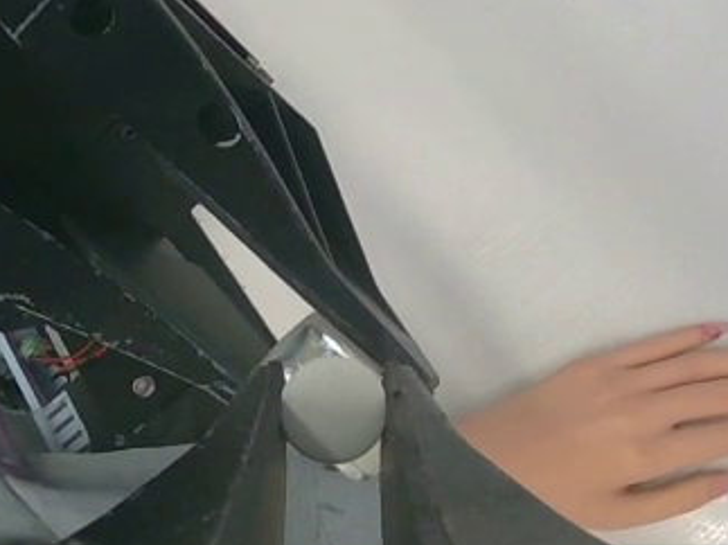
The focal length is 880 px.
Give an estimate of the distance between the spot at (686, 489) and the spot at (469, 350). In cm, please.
13.5cm

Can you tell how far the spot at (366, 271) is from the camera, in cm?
20.7cm

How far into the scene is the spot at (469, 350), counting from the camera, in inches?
19.7in

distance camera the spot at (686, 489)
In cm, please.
43.3cm

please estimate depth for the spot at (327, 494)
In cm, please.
44.4cm

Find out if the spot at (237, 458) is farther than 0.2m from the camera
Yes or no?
No

